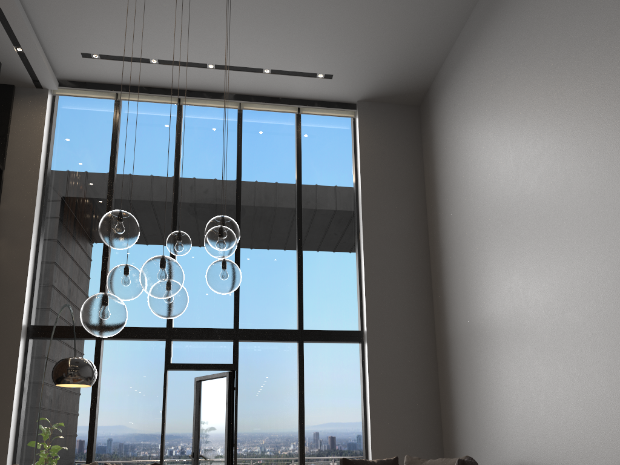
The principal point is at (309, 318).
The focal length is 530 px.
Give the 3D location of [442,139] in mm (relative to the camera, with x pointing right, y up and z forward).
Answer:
(1767, 2383, 7046)

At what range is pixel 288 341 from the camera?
7031mm

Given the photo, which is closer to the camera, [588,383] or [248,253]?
[588,383]

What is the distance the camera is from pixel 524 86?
5.07 meters

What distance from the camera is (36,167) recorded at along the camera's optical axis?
22.6 feet

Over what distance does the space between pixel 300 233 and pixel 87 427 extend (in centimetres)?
373

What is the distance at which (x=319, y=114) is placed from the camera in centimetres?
782

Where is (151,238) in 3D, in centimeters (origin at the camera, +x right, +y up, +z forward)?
(-214, 108, 717)

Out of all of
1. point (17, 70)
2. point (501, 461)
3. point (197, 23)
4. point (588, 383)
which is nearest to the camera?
point (588, 383)

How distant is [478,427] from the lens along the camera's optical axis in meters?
5.87

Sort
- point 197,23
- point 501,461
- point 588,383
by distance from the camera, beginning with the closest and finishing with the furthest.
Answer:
point 588,383
point 501,461
point 197,23

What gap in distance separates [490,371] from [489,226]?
155cm

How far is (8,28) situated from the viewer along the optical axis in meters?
6.12

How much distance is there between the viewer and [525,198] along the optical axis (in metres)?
5.01

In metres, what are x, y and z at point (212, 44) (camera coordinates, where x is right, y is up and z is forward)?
(-1.23, 3.46, 6.68)

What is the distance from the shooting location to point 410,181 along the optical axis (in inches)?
301

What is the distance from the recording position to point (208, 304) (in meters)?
7.08

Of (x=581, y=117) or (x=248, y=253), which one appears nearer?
(x=581, y=117)

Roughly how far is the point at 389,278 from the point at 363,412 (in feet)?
6.08

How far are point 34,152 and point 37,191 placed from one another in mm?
547

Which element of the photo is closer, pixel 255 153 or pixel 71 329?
pixel 71 329

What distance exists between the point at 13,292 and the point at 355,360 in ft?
14.5

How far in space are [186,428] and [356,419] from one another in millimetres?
17839
